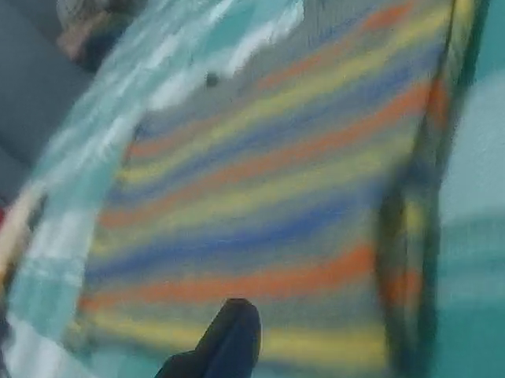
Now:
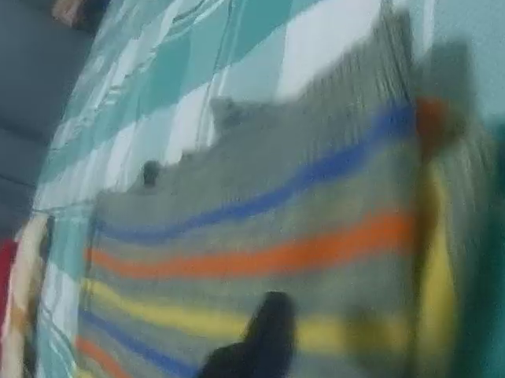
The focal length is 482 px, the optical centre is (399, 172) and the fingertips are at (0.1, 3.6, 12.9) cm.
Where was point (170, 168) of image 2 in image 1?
[234, 72]
